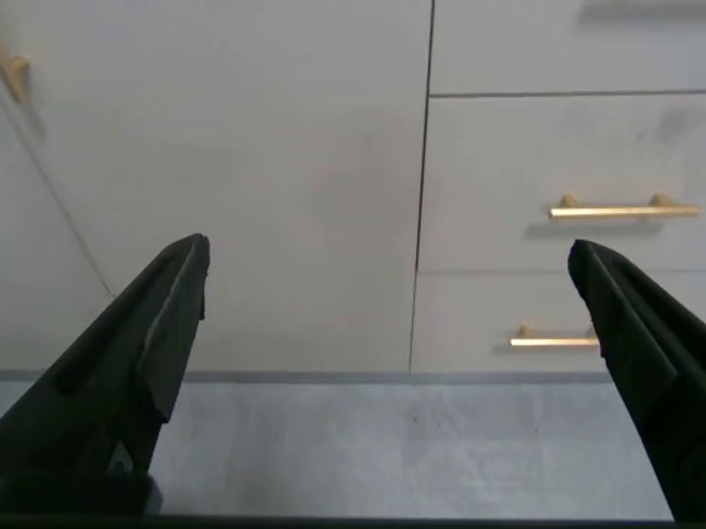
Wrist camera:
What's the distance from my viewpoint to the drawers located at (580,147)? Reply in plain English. Roughly 414 millimeters.
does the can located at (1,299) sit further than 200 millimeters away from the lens I can't answer that: there isn't a can in the photo.
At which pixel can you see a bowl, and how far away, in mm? I'd need a view that shows the bowl, and this one doesn't.
